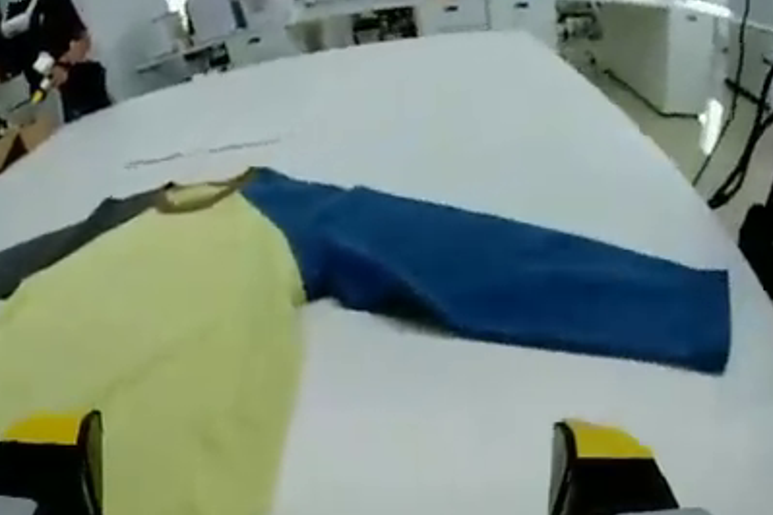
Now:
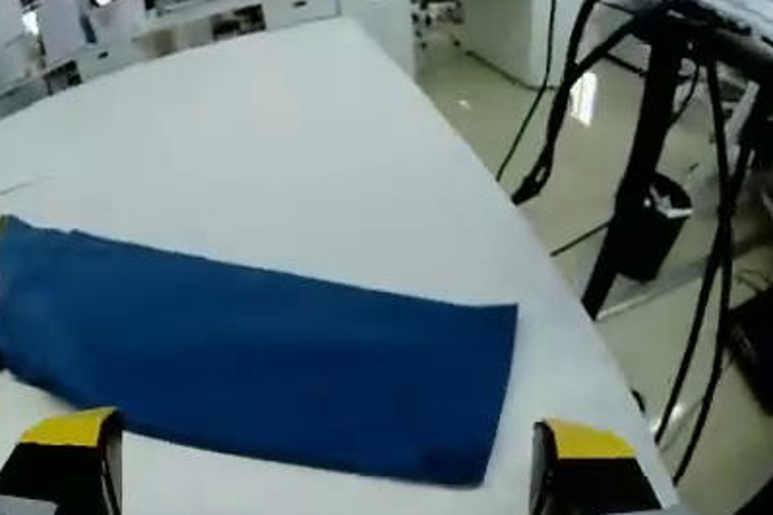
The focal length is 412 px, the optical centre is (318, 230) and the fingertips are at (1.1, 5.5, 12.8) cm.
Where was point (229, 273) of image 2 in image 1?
[530, 232]
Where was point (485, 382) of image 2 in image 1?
[713, 327]
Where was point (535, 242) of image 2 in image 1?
[727, 237]
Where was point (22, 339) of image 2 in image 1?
[344, 271]
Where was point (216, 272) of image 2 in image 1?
[522, 229]
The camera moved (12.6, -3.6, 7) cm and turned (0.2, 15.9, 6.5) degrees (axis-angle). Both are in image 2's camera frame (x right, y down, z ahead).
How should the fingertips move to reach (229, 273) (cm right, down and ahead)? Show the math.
Match in image 1: (530, 232)
Lens distortion: too large to triangulate
Estimated depth: about 22.4 cm
Right of the camera = (x - centre x) * depth / focal length = (229 - 318) * 22.4 / 412 = -4.8 cm
Down from the camera = (y - centre y) * depth / focal length = (273 - 230) * 22.4 / 412 = 2.3 cm
From the fingertips = (right, down, depth) - fingertips = (-4.8, 2.3, 22.4) - (1.1, 5.5, 12.8) = (-5.9, -3.2, 9.6) cm
Between the fingers? no
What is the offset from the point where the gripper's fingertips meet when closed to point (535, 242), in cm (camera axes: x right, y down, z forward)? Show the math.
Match in image 1: (727, 237)
Lens distortion: too large to triangulate
Estimated depth: about 20.9 cm
Right of the camera: about 12.2 cm
Down from the camera: about 0.7 cm
From the fingertips = (right, down, depth) - fingertips = (12.2, 0.7, 20.9) - (1.1, 5.5, 12.8) = (11.1, -4.8, 8.1) cm
Between the fingers? no
